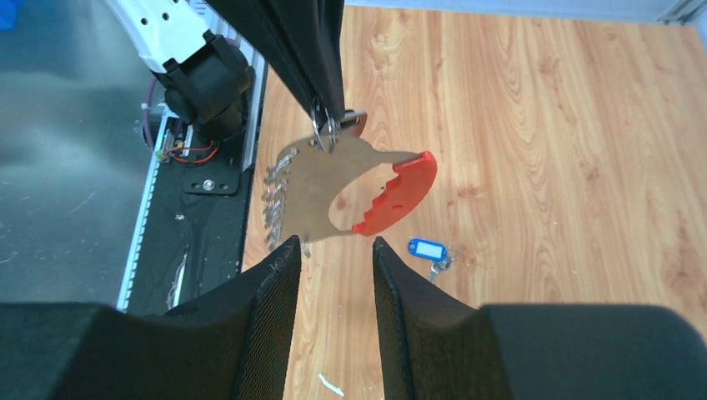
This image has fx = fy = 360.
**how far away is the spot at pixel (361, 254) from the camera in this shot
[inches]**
The spot at pixel (361, 254) sits about 17.2 inches away.

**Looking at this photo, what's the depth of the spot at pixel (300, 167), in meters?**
Around 0.154 meters.

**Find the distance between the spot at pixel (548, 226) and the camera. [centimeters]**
It's 46.3 centimeters away.

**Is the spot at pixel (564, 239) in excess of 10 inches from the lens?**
yep

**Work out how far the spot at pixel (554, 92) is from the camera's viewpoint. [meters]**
The camera is 0.541 meters from the spot at pixel (554, 92).

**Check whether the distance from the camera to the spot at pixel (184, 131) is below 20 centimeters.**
nope

